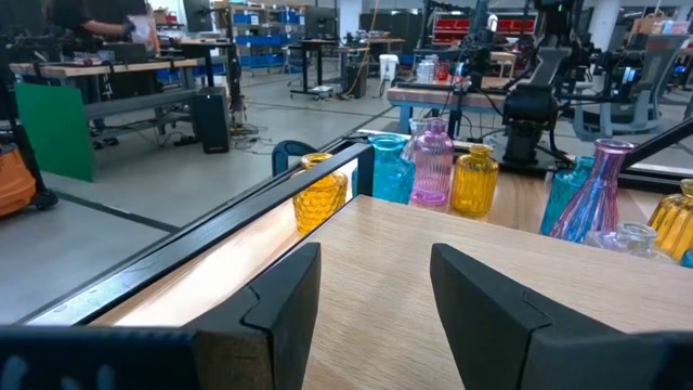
With the origin at the amber-yellow vase at (474, 179) and x increasing to the left in the image, is the tall pink ribbed vase at (590, 212)'s x coordinate negative or positive?
=> Negative.
If someone blew on the teal vase at (569, 179) from the side facing away from the middle of the photo, which way would it drift in the image, left or right?
=> Left.
Looking at a see-through print of this image from behind, is the amber-yellow vase at (474, 179) to the left or right of the tall pink ribbed vase at (590, 212)?
=> Right.
If this image were split down the middle into two tiles, which tile would hold the teal vase at (569, 179), right or left?
=> Right.
